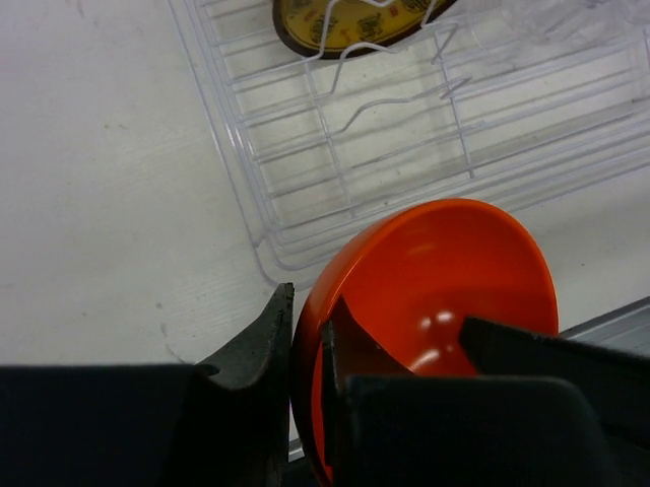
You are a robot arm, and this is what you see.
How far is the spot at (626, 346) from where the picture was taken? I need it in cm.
41.6 cm
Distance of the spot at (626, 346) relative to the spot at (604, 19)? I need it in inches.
12.8 in
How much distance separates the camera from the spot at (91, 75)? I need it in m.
0.309 m
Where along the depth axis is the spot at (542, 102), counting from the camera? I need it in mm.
365 mm
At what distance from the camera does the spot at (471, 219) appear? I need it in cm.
15.7 cm
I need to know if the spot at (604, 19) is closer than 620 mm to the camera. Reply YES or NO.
YES
